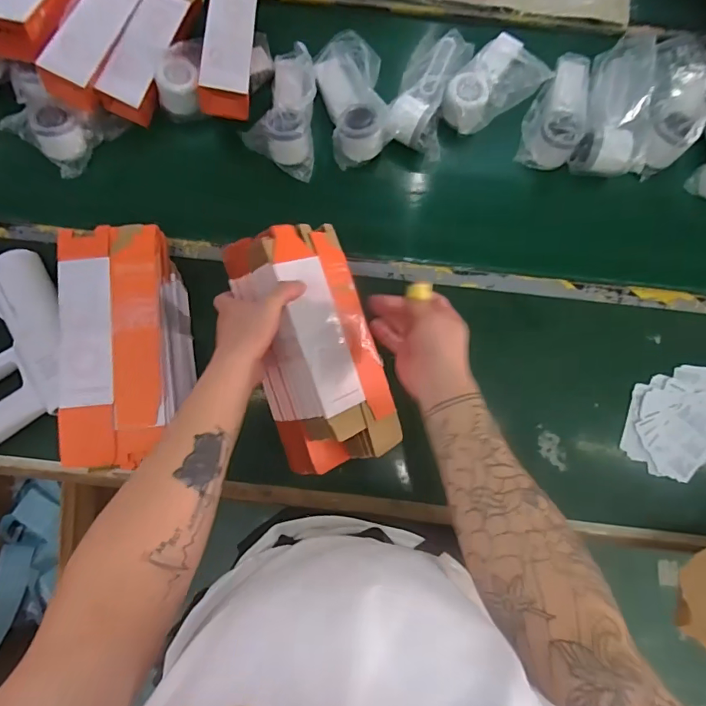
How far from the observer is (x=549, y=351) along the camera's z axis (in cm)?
64.5

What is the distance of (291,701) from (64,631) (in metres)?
0.165

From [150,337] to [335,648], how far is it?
412 millimetres

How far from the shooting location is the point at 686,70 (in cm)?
66.5

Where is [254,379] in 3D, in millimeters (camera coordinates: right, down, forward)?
(-98, 26, 464)

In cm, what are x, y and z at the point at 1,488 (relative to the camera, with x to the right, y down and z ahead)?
(-84.9, 32.7, 112.5)

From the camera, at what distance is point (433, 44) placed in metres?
0.667

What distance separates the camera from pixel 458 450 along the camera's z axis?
41.3 centimetres

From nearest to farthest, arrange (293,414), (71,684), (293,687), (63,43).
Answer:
(293,687)
(71,684)
(293,414)
(63,43)

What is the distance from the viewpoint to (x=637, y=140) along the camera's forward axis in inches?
25.29

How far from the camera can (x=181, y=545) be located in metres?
0.355

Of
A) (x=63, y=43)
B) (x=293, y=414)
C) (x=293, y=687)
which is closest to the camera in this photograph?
(x=293, y=687)

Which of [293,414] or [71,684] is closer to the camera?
[71,684]

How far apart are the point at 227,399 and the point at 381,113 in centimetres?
45.1

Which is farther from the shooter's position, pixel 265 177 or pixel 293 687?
pixel 265 177

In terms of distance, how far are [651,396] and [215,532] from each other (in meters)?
0.611

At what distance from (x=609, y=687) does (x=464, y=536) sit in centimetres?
13.5

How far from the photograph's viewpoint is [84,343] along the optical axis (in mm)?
553

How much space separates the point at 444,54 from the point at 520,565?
665 millimetres

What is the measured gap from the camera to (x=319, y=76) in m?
0.672

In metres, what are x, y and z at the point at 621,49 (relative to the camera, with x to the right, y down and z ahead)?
(0.379, -0.428, 0.657)

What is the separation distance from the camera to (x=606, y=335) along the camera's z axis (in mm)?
646

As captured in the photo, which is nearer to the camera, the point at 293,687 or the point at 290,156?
the point at 293,687
